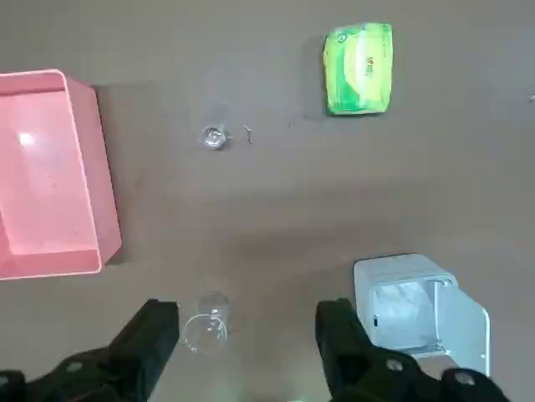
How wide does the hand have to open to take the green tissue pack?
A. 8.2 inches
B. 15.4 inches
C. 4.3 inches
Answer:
C
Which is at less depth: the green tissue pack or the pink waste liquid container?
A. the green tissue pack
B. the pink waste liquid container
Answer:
A
